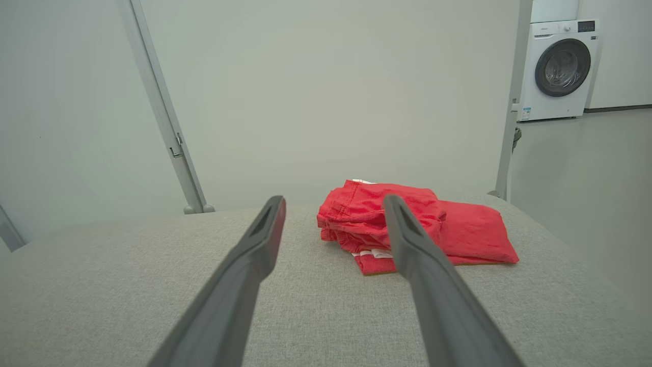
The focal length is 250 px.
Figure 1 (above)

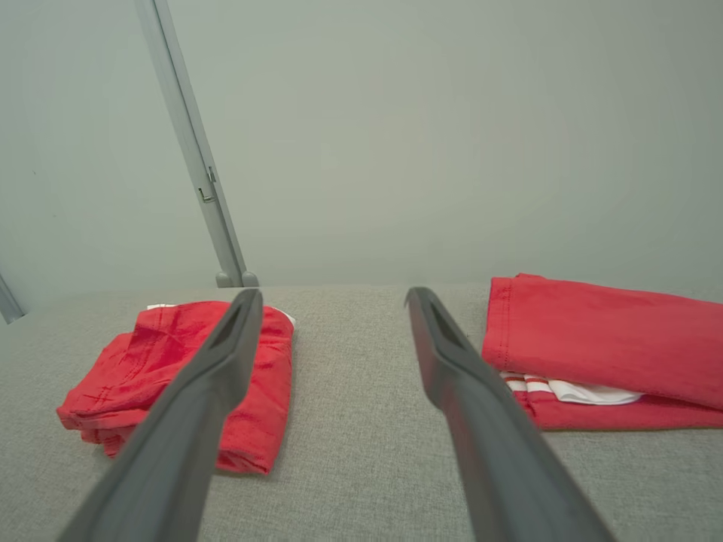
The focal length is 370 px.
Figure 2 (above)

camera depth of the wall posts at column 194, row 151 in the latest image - 27.7 inches.
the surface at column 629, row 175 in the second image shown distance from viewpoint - 22.2 inches.
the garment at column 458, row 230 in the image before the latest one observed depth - 12.4 inches.
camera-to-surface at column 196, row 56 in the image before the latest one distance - 25.6 inches.
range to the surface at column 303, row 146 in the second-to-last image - 29.0 inches.
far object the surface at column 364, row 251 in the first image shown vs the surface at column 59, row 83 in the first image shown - The surface at column 59, row 83 in the first image shown.
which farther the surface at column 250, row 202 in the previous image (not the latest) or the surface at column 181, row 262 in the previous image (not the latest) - The surface at column 250, row 202 in the previous image (not the latest).
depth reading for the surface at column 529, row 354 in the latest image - 11.0 inches.
